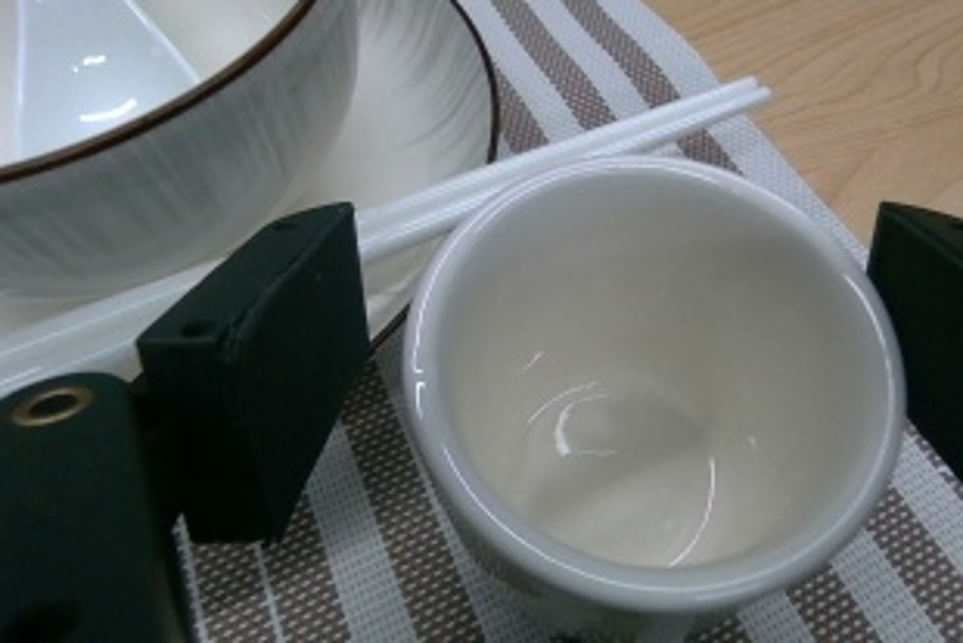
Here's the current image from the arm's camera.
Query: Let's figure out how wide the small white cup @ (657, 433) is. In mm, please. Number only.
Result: 61
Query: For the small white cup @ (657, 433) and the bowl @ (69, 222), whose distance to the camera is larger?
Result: small white cup
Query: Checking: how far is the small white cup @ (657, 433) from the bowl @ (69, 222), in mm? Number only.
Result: 102
